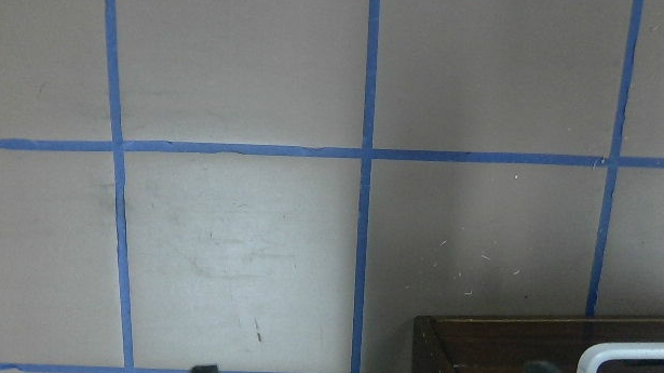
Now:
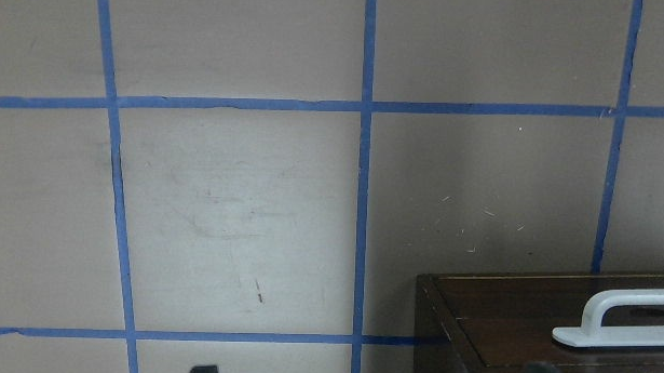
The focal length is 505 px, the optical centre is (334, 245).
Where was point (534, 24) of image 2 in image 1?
[530, 77]
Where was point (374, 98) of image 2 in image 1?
[374, 146]
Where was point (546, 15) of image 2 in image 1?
[541, 69]
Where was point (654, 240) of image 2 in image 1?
[647, 285]
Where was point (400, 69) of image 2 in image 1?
[399, 118]
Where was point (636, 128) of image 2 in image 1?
[628, 178]
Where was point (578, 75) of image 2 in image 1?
[572, 126]
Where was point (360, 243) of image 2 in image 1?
[358, 285]
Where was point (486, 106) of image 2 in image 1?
[483, 154]
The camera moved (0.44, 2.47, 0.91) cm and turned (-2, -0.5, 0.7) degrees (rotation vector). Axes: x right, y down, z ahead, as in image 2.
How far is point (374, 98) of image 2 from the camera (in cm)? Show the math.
Match in image 1: (374, 146)
Lens distortion: small
Corrected for the turn = (374, 146) rotated by (2, 0.5, -0.7) degrees = (377, 127)
Shift in y = 127 - 98 = 29 px
Pixels from centre = 127 - 245 = -118 px
Depth = (focal length × move down - pixels from centre × move ahead) / shift = (505 × 2.47 - (-118) × 0.91) / 29 = (1247.35 - (-107.38)) / 29 = 1354.73 / 29 = 46.7 cm
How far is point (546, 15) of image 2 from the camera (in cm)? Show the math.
Match in image 1: (541, 69)
Lens distortion: small
Corrected for the turn = (541, 69) rotated by (2, 0.5, -0.7) degrees = (547, 46)
Shift in y = 46 - 15 = 31 px
Pixels from centre = 46 - 245 = -199 px
Depth = (focal length × move down - pixels from centre × move ahead) / shift = (505 × 2.47 - (-199) × 0.91) / 31 = (1247.35 - (-181.09)) / 31 = 1428.44 / 31 = 46.1 cm
